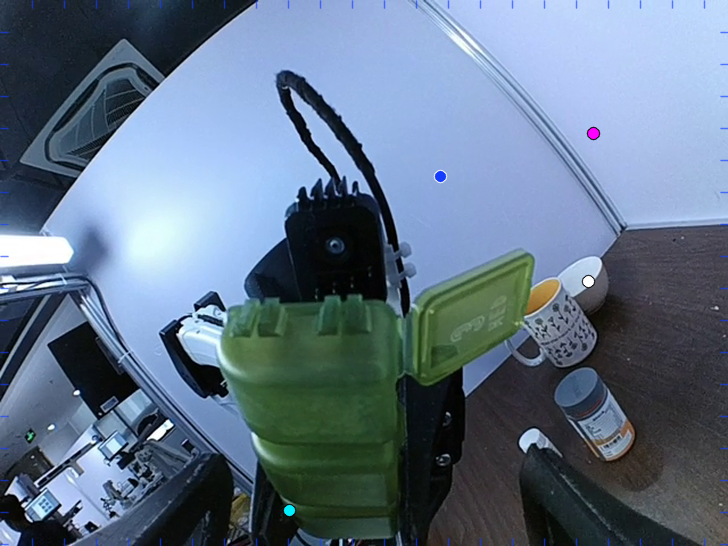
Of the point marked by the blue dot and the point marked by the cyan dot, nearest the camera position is the point marked by the cyan dot.
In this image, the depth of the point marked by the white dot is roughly 58.0 centimetres.
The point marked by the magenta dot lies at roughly 64.5 centimetres from the camera.
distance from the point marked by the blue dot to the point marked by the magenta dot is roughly 32.9 centimetres
